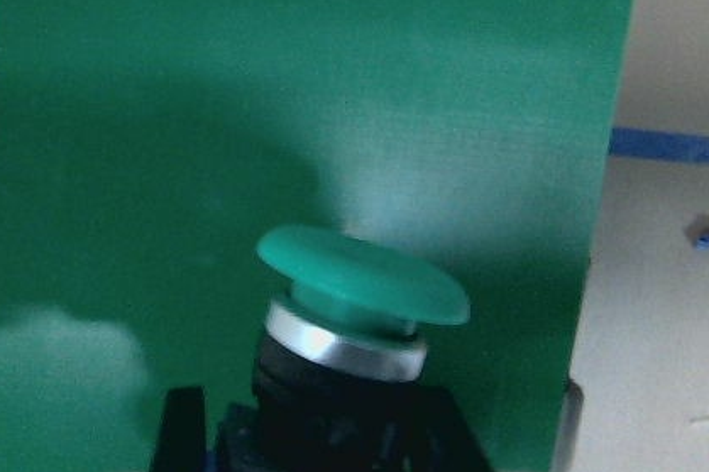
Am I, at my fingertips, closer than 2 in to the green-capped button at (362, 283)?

yes

